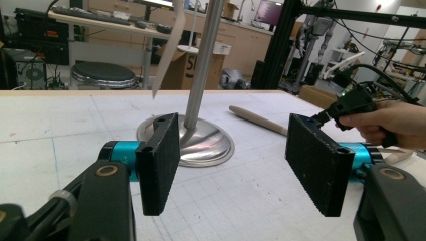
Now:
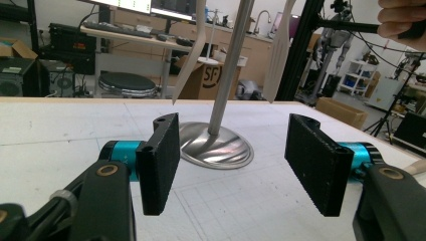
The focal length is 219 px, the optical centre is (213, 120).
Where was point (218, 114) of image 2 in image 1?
[194, 107]
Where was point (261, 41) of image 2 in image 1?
[245, 29]
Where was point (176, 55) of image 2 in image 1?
[157, 44]
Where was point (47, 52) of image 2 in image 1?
[15, 41]
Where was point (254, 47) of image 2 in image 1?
[238, 35]
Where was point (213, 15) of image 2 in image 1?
[194, 2]
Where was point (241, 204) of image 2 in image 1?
[219, 207]
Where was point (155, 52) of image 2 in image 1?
[134, 41]
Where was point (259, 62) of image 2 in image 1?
[243, 51]
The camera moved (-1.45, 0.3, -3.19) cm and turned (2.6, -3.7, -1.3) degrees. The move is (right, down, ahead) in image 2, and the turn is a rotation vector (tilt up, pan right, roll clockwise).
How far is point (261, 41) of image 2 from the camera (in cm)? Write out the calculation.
In image 1: (245, 29)
Lens distortion: small
With the camera's turn undone = (245, 29) rotated by (-2.6, 3.7, 1.3) degrees = (261, 40)
Parallax in y = 40 - 41 = -1 px, too small to triangulate
Depth: about 310.9 cm
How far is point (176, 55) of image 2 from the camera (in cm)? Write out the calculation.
In image 1: (157, 44)
Lens distortion: small
With the camera's turn undone = (157, 44) rotated by (-2.6, 3.7, 1.3) degrees = (174, 55)
Parallax in x = 174 - 176 = -2 px, too small to triangulate
Depth: about 209.4 cm
